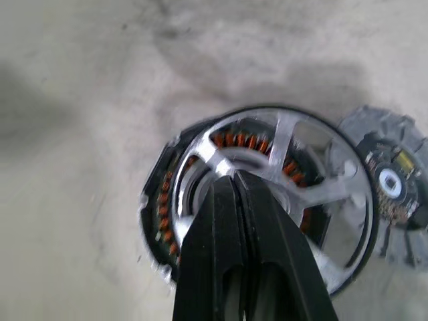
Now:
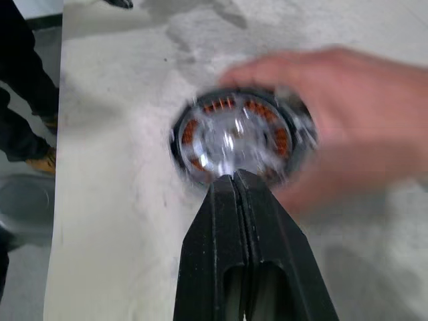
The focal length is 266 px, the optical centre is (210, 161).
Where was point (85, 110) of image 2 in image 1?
[14, 113]
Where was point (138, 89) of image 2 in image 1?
[90, 78]
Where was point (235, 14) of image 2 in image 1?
out of view
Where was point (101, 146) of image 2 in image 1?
[44, 172]
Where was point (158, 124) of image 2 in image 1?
[122, 136]
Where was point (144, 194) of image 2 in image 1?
[110, 246]
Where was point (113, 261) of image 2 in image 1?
out of view
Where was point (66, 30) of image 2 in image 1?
out of view
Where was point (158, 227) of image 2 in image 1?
[132, 291]
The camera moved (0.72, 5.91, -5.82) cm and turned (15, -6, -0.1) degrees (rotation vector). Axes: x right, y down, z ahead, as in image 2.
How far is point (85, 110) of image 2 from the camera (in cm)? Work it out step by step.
Match in image 1: (14, 113)
Lens distortion: small
Corrected for the turn = (14, 113) rotated by (-15, 6, 0.1) degrees = (56, 184)
Disparity in y = 184 − 110 = 74 px
Pixels from centre = 184 − 161 = 23 px
Depth = (focal length × move down − pixels from centre × move ahead) ÷ disparity = (266 × 5.91 − 23 × (-5.82)) ÷ 74 = (1572.06 − (-133.86)) ÷ 74 = 1705.92 ÷ 74 = 23.1 cm
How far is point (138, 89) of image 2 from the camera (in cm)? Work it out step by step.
Match in image 1: (90, 78)
Lens distortion: small
Corrected for the turn = (90, 78) rotated by (-15, 6, 0.1) degrees = (127, 152)
Disparity in y = 152 − 89 = 63 px
Pixels from centre = 152 − 161 = -9 px
Depth = (focal length × move down − pixels from centre × move ahead) ÷ disparity = (266 × 5.91 − (-9) × (-5.82)) ÷ 63 = (1572.06 − 52.38) ÷ 63 = 1519.68 ÷ 63 = 24.1 cm
